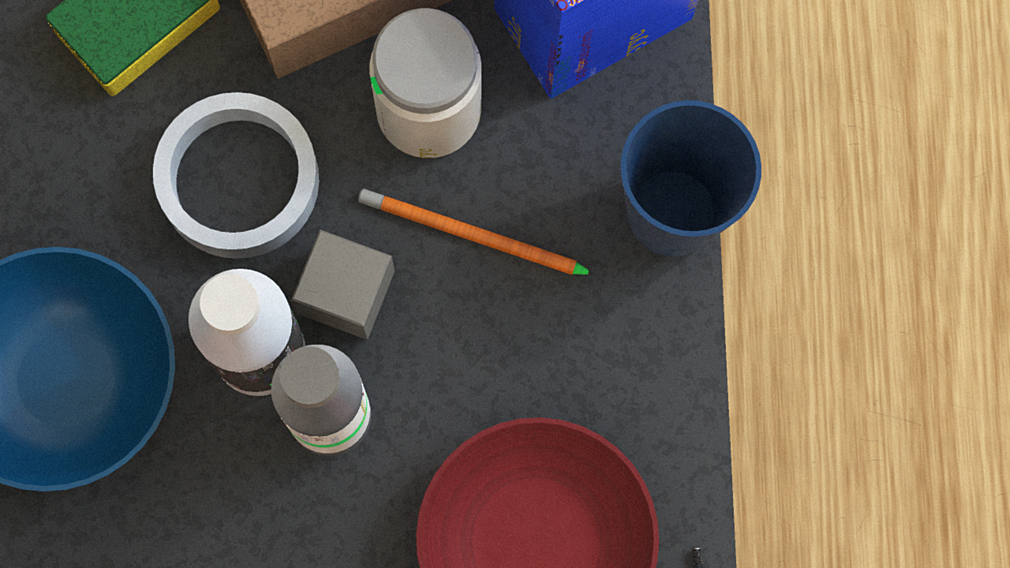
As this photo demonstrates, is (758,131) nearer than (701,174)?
No

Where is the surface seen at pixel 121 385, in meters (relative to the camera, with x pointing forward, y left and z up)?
(1.123, 0.225, -0.060)

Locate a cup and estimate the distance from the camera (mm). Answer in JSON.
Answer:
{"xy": [688, 175], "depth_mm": 1155}

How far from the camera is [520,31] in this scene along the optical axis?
114.2cm

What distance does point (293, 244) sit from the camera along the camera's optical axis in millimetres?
1146

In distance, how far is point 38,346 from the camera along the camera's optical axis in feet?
3.698

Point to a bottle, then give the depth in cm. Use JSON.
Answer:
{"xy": [244, 328], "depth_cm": 99.5}

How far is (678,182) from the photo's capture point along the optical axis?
1154mm

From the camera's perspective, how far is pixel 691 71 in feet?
3.849

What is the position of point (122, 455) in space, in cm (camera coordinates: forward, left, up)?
(108.3, 21.6, -9.7)

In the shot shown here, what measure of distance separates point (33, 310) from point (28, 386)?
0.148ft

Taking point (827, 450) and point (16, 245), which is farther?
point (827, 450)

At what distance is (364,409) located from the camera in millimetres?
1063

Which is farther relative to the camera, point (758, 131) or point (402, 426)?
point (758, 131)

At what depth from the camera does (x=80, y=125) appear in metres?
1.160

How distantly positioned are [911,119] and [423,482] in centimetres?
98.3

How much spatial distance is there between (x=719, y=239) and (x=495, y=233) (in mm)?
135

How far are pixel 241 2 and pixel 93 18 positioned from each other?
9.1 cm

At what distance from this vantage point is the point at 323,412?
1.003m
